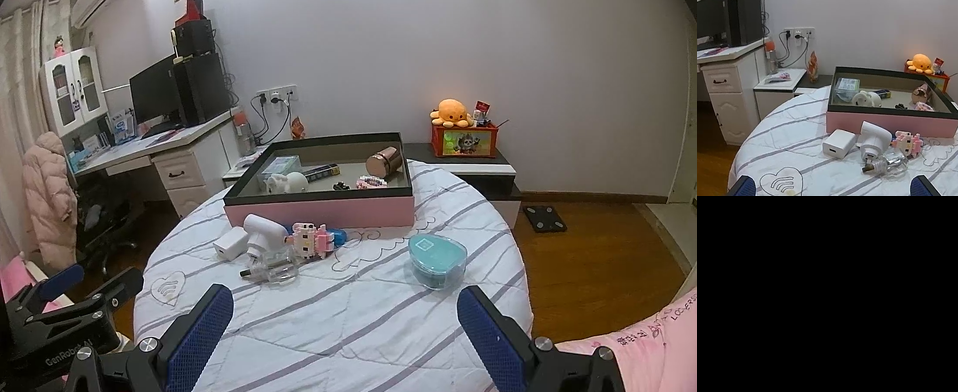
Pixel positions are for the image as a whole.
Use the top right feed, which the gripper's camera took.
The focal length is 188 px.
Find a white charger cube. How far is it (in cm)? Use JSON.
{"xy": [838, 144], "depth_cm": 30.9}
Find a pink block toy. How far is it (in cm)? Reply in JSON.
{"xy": [909, 142], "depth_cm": 30.2}
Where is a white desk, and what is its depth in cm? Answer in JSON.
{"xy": [714, 66], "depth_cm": 98.3}
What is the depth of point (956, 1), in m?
1.017
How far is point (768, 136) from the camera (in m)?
0.345
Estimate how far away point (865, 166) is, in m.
0.296
